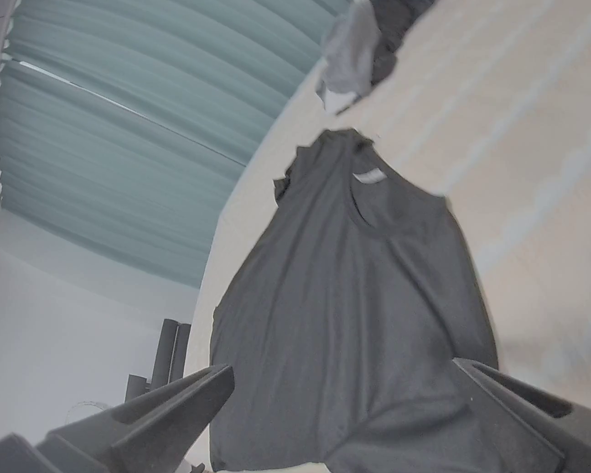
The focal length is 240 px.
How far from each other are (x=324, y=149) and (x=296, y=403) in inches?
14.56

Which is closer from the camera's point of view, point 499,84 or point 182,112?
point 499,84

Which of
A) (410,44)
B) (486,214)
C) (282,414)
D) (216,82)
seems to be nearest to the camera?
(486,214)

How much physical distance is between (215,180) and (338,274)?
1862mm

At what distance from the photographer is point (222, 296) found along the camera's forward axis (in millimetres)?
684

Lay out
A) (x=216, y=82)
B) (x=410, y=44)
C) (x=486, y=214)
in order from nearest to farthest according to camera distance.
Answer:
(x=486, y=214) < (x=410, y=44) < (x=216, y=82)

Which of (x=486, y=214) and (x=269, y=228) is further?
(x=269, y=228)

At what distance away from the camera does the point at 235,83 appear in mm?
1413

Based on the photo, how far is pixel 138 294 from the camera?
226.0 cm

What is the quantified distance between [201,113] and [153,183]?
0.744 metres

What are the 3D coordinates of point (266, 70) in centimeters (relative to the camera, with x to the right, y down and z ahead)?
(-21.4, -106.0, 136.9)

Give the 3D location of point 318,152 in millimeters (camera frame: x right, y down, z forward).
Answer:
(39, -147, 404)

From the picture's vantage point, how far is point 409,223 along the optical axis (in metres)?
0.186

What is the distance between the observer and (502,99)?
0.141 m

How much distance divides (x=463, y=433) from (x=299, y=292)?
0.783 ft

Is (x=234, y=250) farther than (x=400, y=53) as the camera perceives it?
Yes

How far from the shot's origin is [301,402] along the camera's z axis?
22.0cm

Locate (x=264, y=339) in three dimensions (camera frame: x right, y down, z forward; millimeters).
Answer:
(-49, 154, 340)

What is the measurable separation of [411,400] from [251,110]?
1762 mm

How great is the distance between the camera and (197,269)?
262.8cm

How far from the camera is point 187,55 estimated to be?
125.8cm

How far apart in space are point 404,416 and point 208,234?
2.361 metres

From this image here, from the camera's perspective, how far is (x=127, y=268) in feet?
7.725
